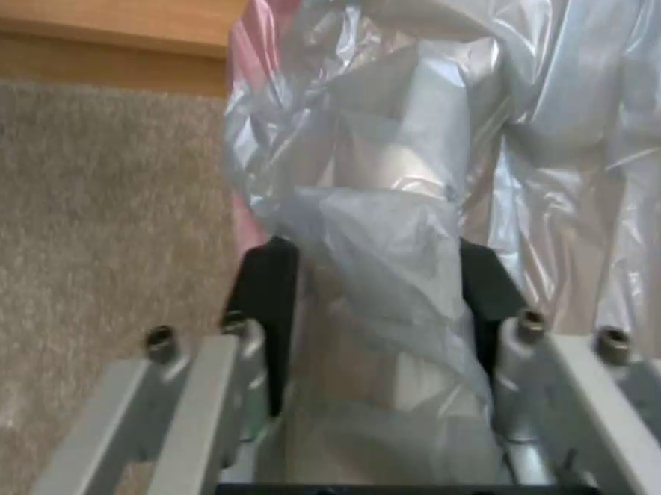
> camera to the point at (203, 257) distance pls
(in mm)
340 mm
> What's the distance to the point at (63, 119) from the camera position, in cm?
34.3 cm
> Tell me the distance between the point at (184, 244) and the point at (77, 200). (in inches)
3.9 in
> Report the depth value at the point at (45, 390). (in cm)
28.2 cm
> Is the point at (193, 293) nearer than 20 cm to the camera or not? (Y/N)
N
